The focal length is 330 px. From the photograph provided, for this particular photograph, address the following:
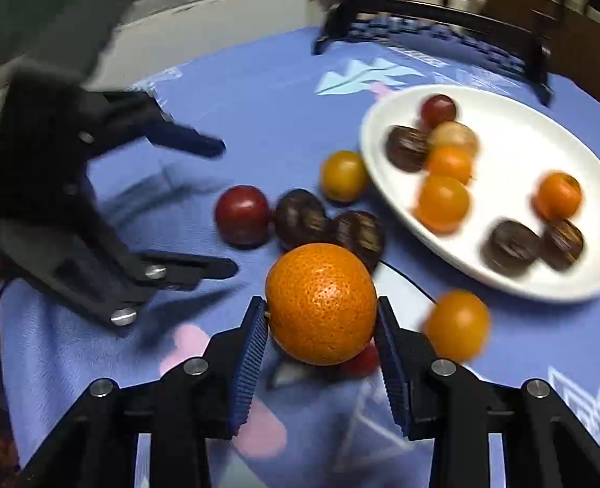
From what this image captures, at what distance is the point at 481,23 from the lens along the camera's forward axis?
36.6 centimetres

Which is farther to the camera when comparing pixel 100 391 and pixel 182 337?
pixel 182 337

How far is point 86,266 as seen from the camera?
121 millimetres

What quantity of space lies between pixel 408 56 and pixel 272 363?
1.617 ft

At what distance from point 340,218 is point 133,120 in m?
0.141

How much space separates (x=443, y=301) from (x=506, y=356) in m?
0.061

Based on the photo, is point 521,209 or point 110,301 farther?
point 521,209

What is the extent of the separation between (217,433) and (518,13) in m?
1.347

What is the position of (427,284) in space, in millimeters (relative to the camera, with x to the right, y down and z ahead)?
(80, 26, 193)

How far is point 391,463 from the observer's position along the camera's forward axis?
0.426ft

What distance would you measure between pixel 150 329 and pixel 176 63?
1.286 meters

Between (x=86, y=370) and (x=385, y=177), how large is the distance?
9.60 inches

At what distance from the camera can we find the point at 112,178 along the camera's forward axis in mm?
274

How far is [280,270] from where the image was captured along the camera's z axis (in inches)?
4.89

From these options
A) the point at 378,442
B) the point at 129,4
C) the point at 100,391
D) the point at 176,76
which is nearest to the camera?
the point at 100,391

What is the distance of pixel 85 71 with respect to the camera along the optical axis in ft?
0.222

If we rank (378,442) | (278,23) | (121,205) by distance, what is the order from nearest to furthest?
(378,442) → (121,205) → (278,23)

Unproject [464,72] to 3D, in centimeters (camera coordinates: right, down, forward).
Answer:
(25.3, -26.5, 41.0)

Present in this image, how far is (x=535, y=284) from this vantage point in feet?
0.568

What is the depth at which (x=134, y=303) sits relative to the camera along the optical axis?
0.131 m

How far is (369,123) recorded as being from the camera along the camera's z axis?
24.2cm

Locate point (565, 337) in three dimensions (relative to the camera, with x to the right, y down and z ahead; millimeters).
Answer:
(172, 66, 156)
